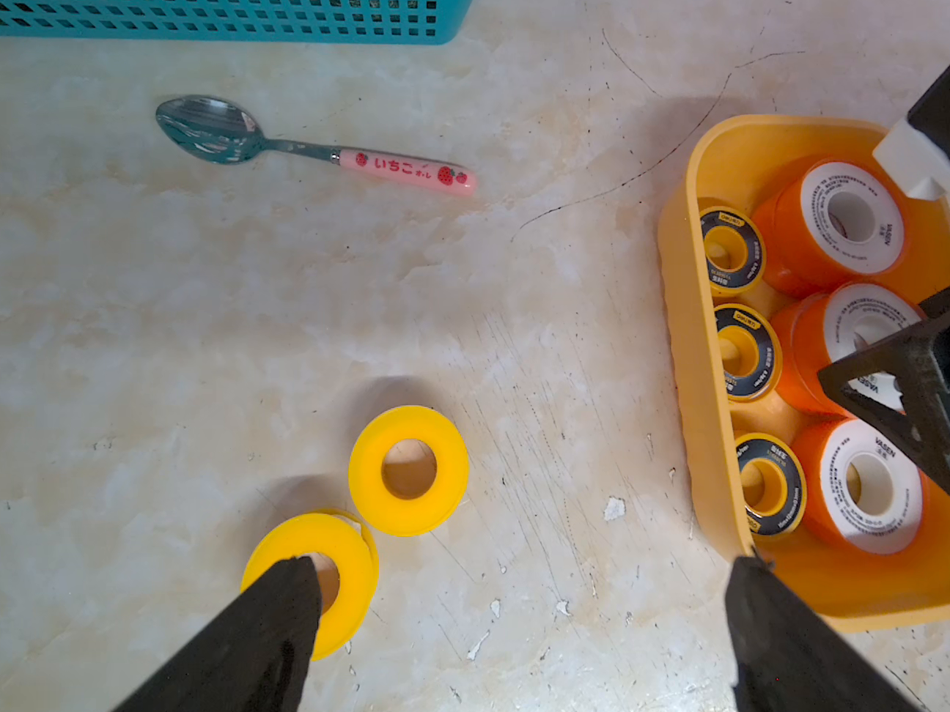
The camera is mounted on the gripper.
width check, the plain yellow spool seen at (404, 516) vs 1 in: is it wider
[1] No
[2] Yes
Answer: 2
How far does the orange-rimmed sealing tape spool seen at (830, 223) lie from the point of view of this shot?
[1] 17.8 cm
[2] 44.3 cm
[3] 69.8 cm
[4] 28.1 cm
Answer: 4
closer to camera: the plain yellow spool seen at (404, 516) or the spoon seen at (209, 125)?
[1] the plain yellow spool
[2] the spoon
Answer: 1
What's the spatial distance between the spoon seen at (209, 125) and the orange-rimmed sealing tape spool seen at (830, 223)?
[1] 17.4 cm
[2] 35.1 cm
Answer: 2
